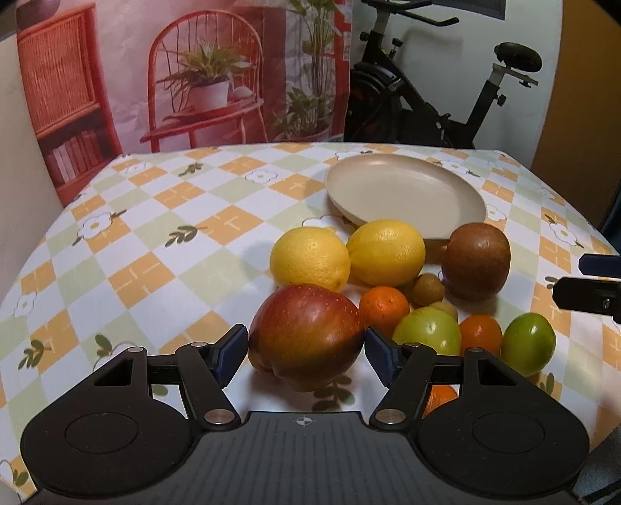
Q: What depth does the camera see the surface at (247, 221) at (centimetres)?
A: 30.8 centimetres
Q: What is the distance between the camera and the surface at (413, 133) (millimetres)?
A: 1212 millimetres
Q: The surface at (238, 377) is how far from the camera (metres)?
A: 0.181 metres
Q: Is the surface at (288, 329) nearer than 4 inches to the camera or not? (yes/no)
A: no
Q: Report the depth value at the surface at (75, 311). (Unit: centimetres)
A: 20.9 centimetres
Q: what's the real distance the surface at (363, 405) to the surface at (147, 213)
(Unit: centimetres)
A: 32.2 centimetres
